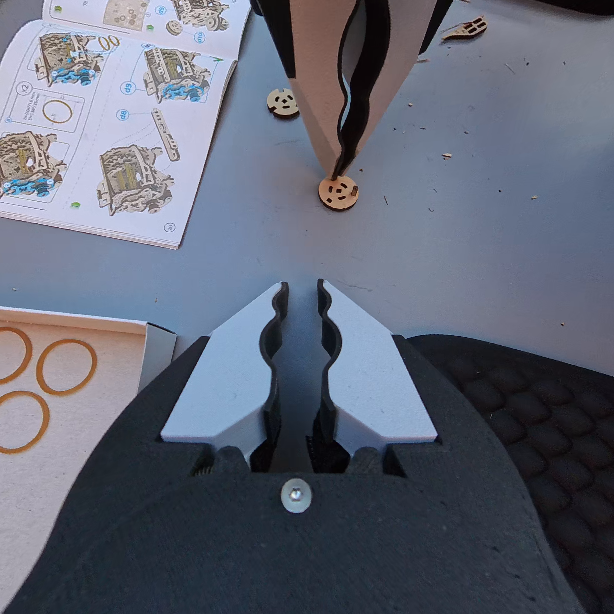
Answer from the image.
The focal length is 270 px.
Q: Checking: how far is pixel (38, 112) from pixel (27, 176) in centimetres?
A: 4.7 cm
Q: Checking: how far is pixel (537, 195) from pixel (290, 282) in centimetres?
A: 18.2 cm
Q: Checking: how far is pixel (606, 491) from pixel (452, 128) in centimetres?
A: 22.9 cm
